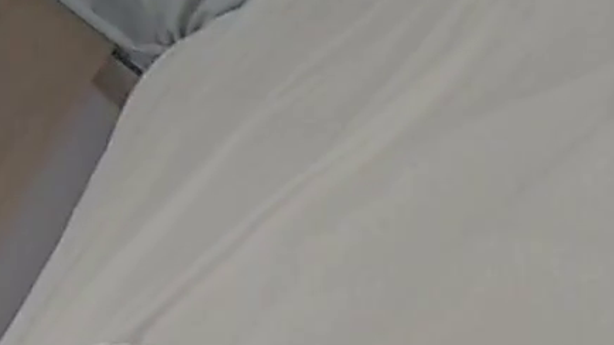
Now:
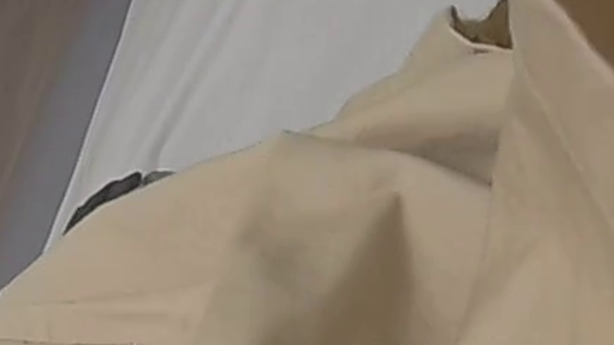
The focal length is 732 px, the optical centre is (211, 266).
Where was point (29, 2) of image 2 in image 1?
[8, 125]
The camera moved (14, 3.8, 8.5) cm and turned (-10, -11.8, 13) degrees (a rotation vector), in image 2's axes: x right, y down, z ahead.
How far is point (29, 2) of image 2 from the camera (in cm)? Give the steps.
Same point in image 1: (8, 125)
Lens distortion: too large to triangulate
Depth ≈ 122.1 cm
